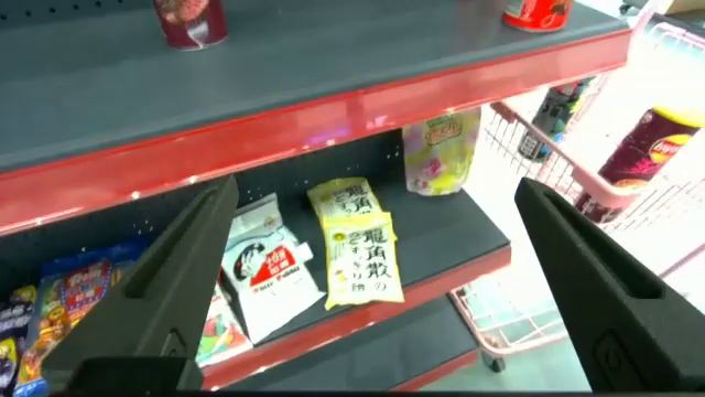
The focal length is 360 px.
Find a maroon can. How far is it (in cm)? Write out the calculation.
Position in the image: (192, 18)
Edges: (161, 24), (225, 24)
Size in pixels = 225 - 161 = 64 px
Real size ≈ 6.2 cm
Distance = focal length × real size / size in pixels = 360 × 6.2 / 64 = 34.9 cm
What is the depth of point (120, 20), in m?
0.43
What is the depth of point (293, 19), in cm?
40.9
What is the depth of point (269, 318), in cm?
58.2
